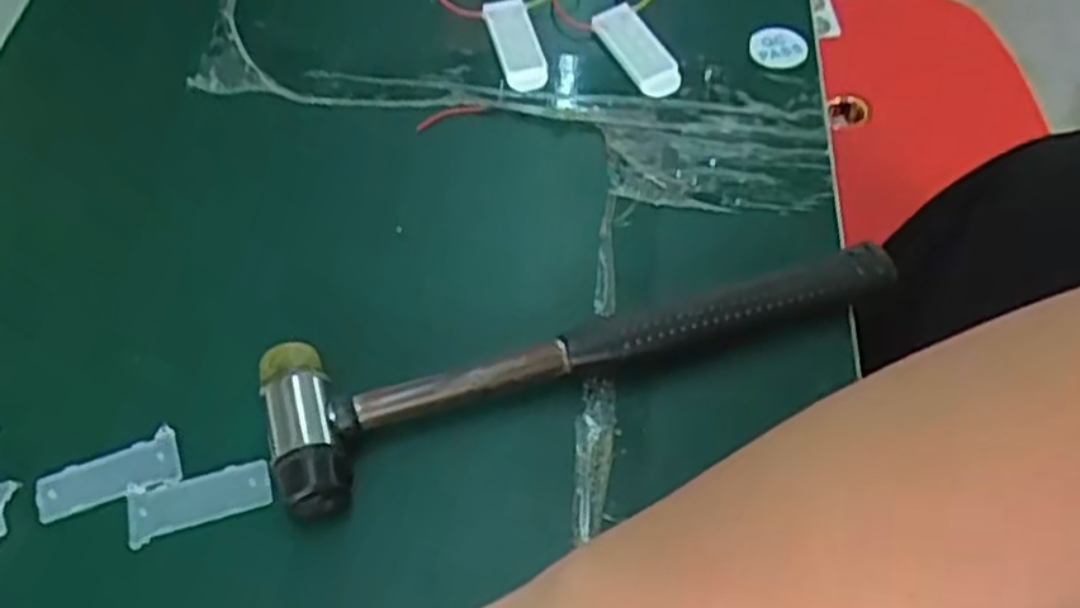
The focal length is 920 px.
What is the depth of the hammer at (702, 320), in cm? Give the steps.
Edges: (261, 388), (895, 280)
Physical size across the view ≈ 23.8 cm
Apparent size = √((895 − 261)² + (388 − 280)²) = 643 px
Distance = focal length × physical size / apparent size = 920 × 23.8 / 643 = 34.1 cm
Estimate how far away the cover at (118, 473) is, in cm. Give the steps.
Edges: (35, 498), (178, 450)
Physical size across the view ≈ 5.3 cm
Apparent size = √((178 − 35)² + (498 − 450)²) = 151 px
Distance = focal length × physical size / apparent size = 920 × 5.3 / 151 = 32.3 cm
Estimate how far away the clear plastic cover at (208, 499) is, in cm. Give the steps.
Edges: (127, 524), (271, 483)
Physical size across the view ≈ 5.1 cm
Apparent size = √((271 − 127)² + (524 − 483)²) = 150 px
Distance = focal length × physical size / apparent size = 920 × 5.1 / 150 = 31.3 cm
